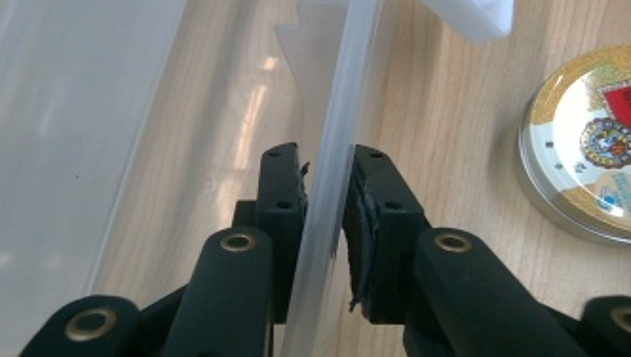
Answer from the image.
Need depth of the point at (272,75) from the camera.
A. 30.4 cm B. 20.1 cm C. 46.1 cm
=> B.
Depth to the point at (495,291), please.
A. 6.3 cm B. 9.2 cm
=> A.
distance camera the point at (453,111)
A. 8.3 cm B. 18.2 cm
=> B.
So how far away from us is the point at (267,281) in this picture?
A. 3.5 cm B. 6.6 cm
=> B.
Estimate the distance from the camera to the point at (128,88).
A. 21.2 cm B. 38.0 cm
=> A.
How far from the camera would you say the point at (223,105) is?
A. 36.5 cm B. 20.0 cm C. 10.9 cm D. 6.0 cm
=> B.
